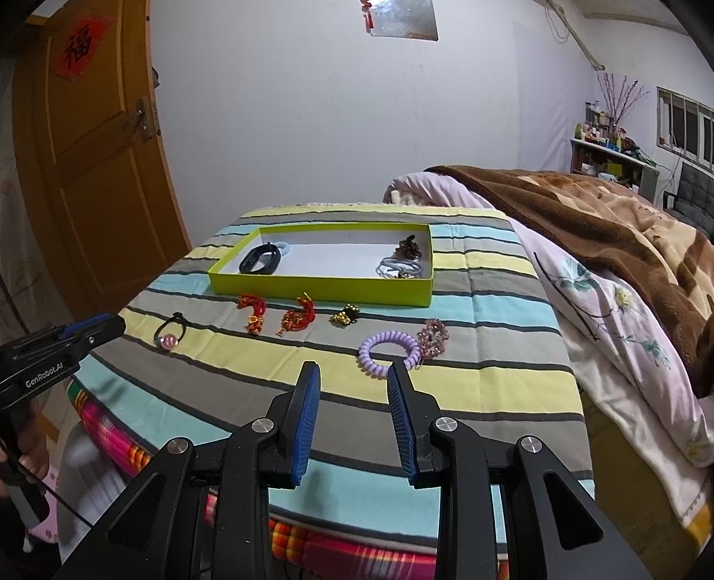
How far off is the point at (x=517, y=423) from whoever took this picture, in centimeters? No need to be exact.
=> It's about 17 cm away.
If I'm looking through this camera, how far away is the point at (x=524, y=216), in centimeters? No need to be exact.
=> Close to 60 cm.
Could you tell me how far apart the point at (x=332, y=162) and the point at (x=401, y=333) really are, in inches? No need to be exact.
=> roughly 52 in
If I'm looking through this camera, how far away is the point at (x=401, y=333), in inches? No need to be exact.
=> 10 in from the camera.
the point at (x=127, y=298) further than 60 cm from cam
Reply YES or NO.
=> YES
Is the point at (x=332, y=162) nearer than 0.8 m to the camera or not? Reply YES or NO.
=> NO
